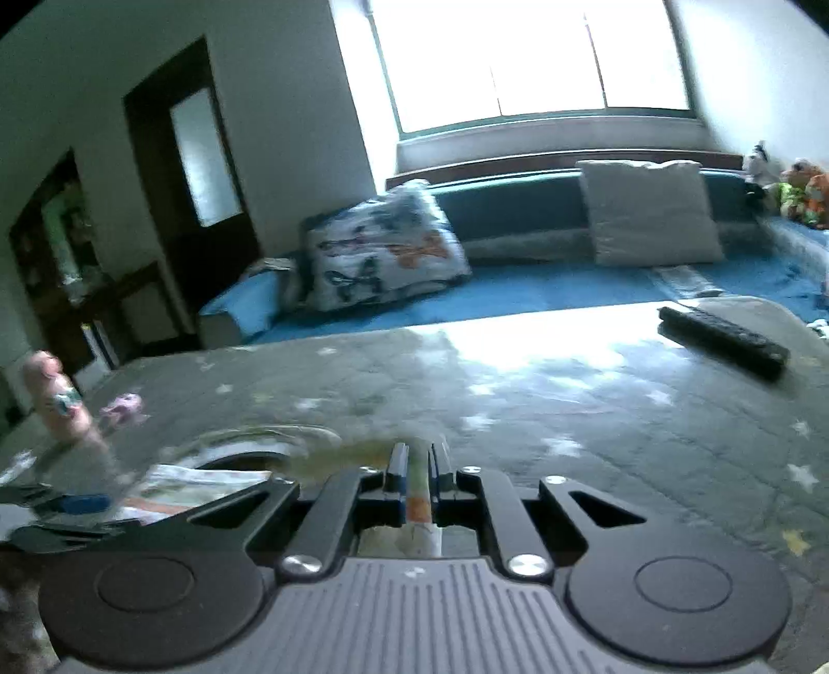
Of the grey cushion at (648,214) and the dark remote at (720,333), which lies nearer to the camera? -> dark remote
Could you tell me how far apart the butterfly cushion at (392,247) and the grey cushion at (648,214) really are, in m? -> 1.08
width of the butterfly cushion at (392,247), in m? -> 0.61
